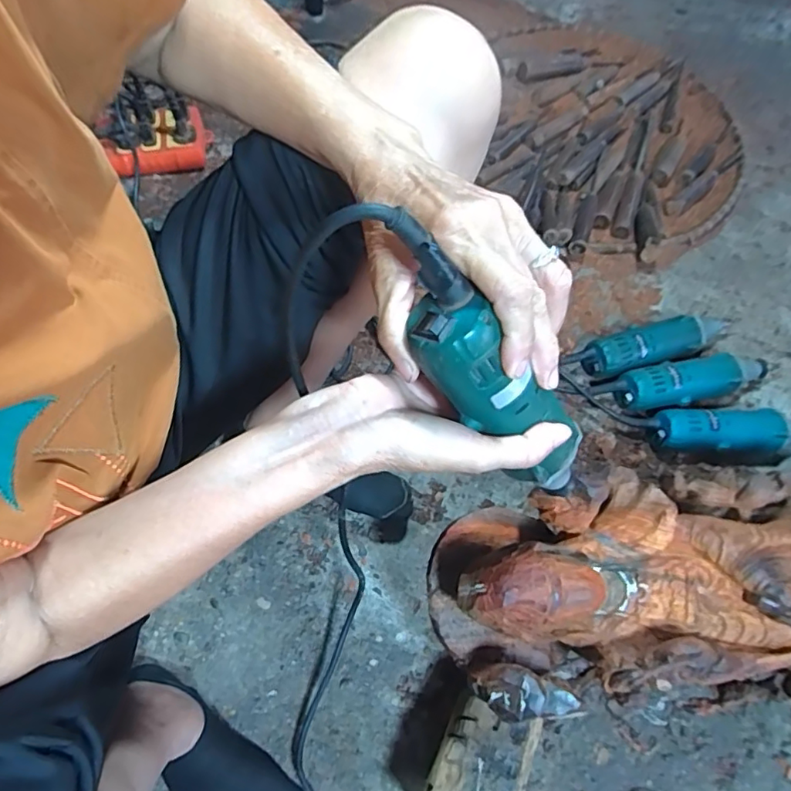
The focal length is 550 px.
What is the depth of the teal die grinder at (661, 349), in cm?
73.6
